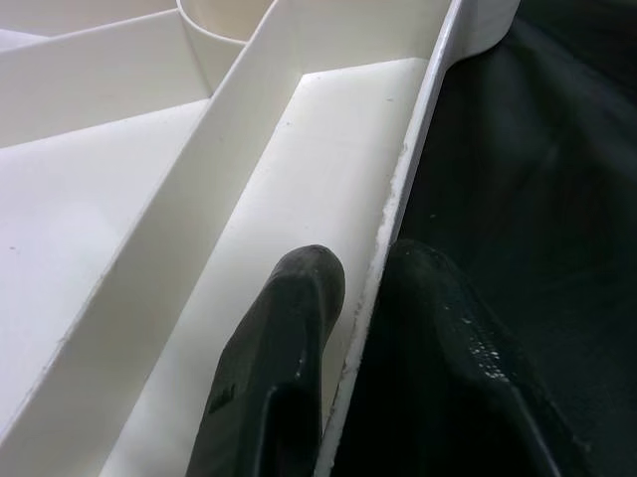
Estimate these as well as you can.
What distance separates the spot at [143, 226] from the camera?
12.7 centimetres
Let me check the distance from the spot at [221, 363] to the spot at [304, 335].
1.6 centimetres
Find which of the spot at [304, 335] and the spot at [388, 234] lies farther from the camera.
the spot at [388, 234]
